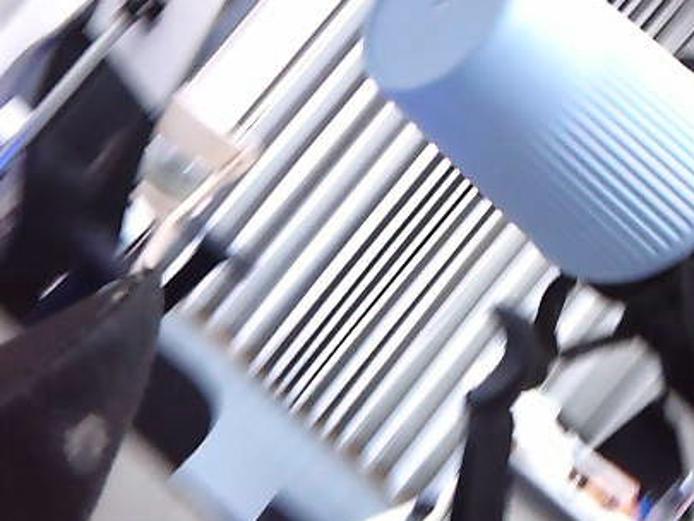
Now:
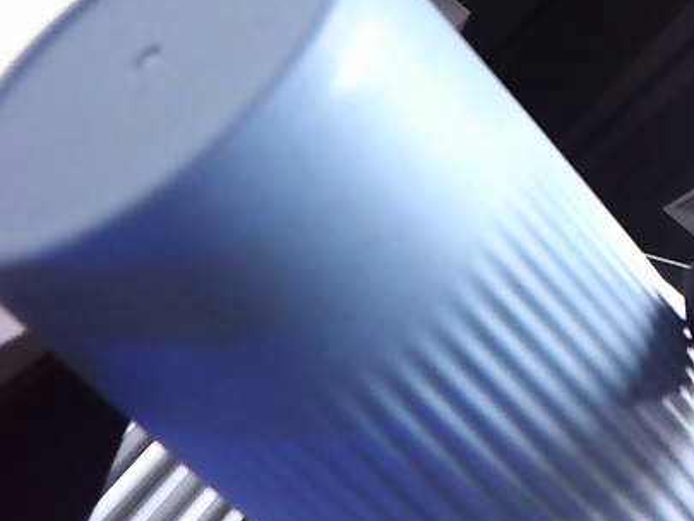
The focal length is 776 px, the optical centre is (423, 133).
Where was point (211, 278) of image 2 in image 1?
moved
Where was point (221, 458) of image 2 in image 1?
moved
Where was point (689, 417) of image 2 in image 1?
moved
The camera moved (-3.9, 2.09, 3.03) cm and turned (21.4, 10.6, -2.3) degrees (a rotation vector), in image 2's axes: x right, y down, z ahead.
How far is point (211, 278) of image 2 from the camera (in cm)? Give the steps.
Same point in image 1: it moved, so can't triangulate
Depth ≈ 7.8 cm
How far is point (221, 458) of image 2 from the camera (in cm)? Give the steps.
Same point in image 1: it moved, so can't triangulate
Depth ≈ 9.5 cm
